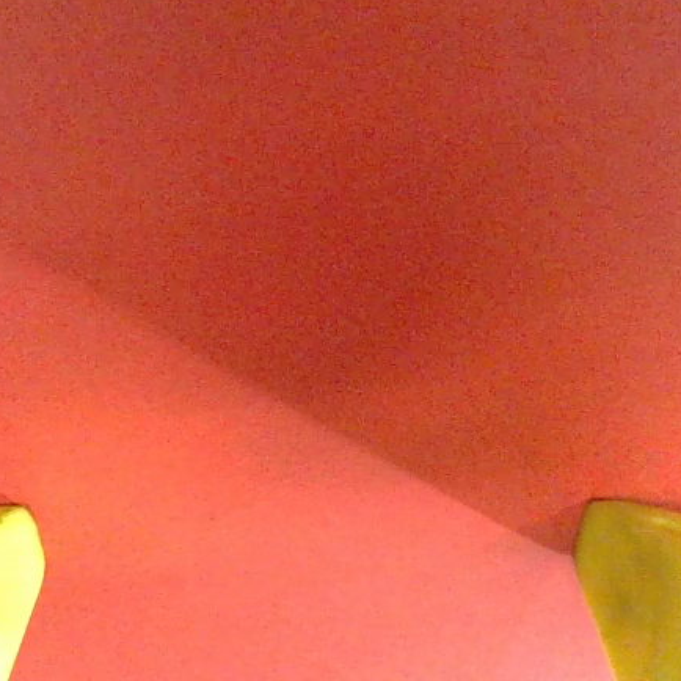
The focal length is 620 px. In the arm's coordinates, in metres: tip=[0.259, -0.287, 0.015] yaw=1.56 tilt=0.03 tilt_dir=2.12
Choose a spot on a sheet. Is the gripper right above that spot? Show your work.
Sheet: at (295, 242)
Going straight down, the gripper lands at: (306, 533)
Error right in the image ≈ -0.001 m
Error up in the image ≈ 0.048 m
Image right, in the arm's axes = (cos(yaw), sin(yaw)) = (cos(1.56), sin(1.56)) = (0.011, 1.000)
Image up, in the arm's axes = (-sin(yaw), cos(yaw)) = (-1.000, 0.011)
Move = error right × image right + error up × image up = -0.001 × (0.011, 1.000) + 0.048 × (-1.000, 0.011) = (-0.048, 0.000) m
Target = tip + move = (0.259, -0.287) + (-0.048, 0.000) = (0.211, -0.287) m
Length of the move = √((-0.048)² + 0.000²) = 0.048 m
Lined up (within 0.02 m)? 0.048 ≥ 0.02, so no
